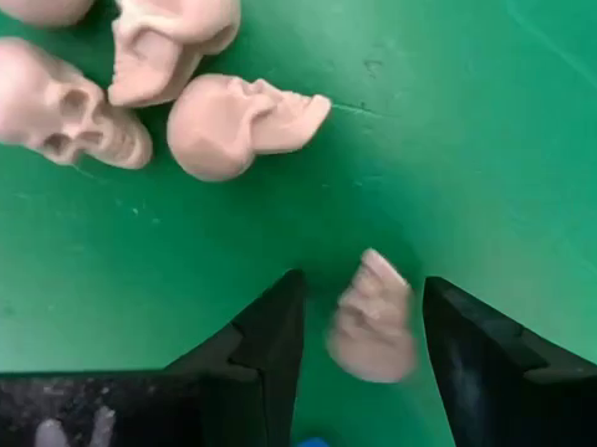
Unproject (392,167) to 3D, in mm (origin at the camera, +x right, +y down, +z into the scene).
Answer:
(24, -15, 103)

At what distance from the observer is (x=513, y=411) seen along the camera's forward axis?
0.06 meters

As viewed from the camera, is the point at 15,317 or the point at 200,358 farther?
the point at 15,317

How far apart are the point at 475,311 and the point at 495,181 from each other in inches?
1.76

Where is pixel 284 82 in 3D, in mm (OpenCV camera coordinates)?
(-3, -34, 96)

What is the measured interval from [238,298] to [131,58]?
0.205 ft

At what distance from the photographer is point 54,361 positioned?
110 mm

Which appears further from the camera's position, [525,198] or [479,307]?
[525,198]

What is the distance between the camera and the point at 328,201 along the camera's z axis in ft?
0.34

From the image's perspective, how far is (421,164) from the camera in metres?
0.10

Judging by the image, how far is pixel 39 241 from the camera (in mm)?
101

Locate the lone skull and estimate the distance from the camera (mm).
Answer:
(362, 288), 105 mm

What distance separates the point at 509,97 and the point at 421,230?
0.135ft

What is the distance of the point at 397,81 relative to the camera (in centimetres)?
9.7

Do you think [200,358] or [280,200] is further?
[280,200]

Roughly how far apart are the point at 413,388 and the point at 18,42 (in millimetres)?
130

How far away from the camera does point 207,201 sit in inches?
4.05

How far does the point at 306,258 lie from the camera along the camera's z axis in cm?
10.9
